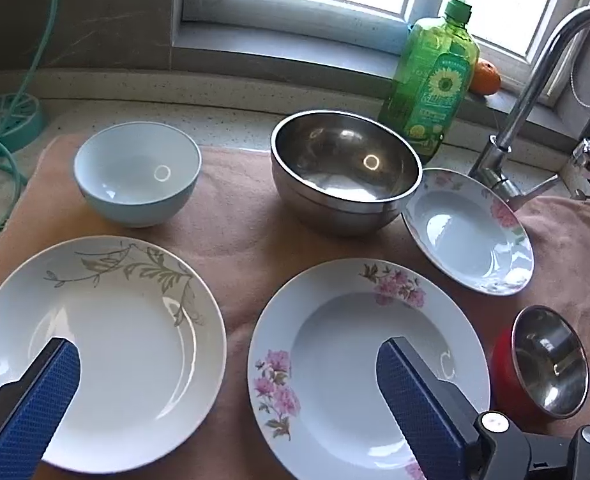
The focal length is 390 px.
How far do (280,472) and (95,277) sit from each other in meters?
0.205

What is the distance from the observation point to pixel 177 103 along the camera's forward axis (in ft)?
1.713

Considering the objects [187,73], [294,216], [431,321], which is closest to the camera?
[431,321]

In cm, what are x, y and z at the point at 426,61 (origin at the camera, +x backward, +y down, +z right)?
(-43.5, -21.8, 17.2)

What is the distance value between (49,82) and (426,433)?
0.601 meters

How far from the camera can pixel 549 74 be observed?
0.372m

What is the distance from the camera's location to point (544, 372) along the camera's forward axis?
31.4cm

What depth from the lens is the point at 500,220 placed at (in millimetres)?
432

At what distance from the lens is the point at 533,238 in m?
0.462

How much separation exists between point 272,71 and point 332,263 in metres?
0.324

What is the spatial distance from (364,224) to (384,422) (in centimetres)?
16.2

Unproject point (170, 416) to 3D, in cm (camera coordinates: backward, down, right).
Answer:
(-23.2, 11.8, -7.9)

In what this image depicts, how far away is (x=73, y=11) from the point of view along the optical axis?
394 mm

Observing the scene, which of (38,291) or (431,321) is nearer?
(38,291)

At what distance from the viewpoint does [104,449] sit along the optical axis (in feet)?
0.666

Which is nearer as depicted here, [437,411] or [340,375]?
[437,411]

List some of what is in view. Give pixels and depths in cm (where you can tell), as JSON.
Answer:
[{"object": "large steel bowl", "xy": [345, 170], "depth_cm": 39.4}, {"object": "blue bowl", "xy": [137, 174], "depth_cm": 33.4}, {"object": "leaf plate", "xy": [101, 352], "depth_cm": 25.1}, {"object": "big flower plate", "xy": [369, 381]}]

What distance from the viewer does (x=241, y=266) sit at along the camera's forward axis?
13.01 inches
